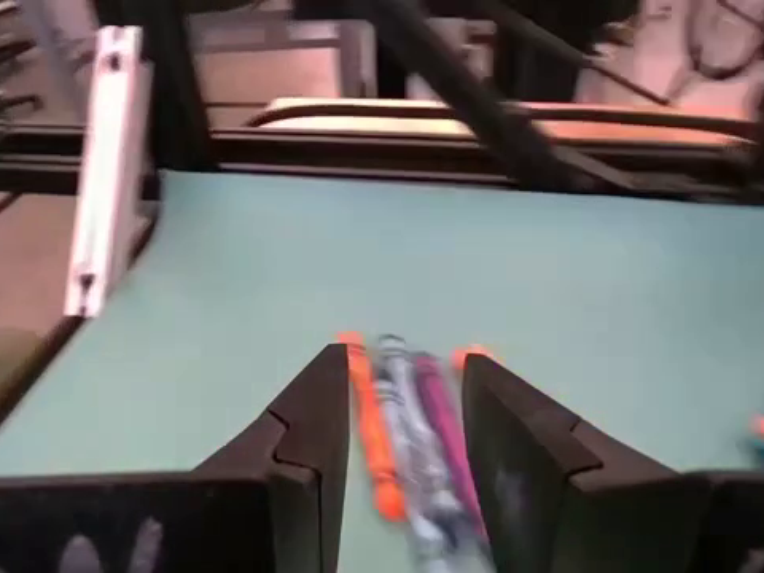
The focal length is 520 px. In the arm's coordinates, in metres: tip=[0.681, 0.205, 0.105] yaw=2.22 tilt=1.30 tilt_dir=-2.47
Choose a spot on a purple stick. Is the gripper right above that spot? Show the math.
Purple stick: pixel (443, 417)
Where the gripper would land: (417, 564)
Gap right in the image ≈ 0.015 m
Gap up in the image ≈ 0.050 m
Image right, in the arm's axes = (cos(yaw), sin(yaw)) = (cos(2.22), sin(2.22)) = (-0.605, 0.797)
Image up, in the arm's axes = (-sin(yaw), cos(yaw)) = (-0.797, -0.605)
Move = gap right × image right + gap up × image up = 0.015 × (-0.605, 0.797) + 0.050 × (-0.797, -0.605) = (-0.049, -0.018) m
Target = tip + move = (0.681, 0.205) + (-0.049, -0.018) = (0.632, 0.187) m
Distance to move = √((-0.049)² + (-0.018)²) = 0.052 m
Lined up (within 0.02 m)? 0.052 ≥ 0.02, so no
